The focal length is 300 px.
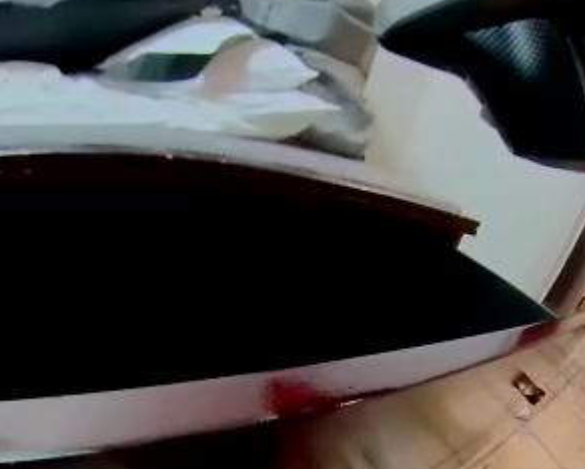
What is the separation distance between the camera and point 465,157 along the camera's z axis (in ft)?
3.353

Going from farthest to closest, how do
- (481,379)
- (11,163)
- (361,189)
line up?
1. (481,379)
2. (361,189)
3. (11,163)

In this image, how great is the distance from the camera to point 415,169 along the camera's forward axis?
1194mm

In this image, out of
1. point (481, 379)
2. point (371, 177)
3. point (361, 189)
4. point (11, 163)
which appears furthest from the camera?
point (481, 379)

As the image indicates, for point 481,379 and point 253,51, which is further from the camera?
point 481,379

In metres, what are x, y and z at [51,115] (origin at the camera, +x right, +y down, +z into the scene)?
(-0.245, -0.146, 0.274)

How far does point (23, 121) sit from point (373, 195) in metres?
0.399

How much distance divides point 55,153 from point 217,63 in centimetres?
24.8

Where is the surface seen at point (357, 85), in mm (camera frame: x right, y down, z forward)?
(134, -306, 635)

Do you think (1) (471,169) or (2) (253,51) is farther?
(1) (471,169)

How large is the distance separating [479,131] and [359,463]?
104.8cm

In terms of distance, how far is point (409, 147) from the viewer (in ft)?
4.008

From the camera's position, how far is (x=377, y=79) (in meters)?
1.052

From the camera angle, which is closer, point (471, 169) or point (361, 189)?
point (361, 189)

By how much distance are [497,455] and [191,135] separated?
930mm

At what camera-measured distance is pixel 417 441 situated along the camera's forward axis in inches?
22.07

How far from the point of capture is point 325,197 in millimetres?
351

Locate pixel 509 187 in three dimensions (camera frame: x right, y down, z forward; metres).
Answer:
(0.658, -0.177, 0.889)

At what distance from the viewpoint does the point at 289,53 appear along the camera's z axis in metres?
0.441

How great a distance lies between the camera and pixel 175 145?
0.929 feet

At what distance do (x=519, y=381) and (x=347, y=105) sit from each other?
103.9 cm

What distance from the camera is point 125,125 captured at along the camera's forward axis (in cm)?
30.8

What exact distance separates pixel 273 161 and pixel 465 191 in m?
0.907
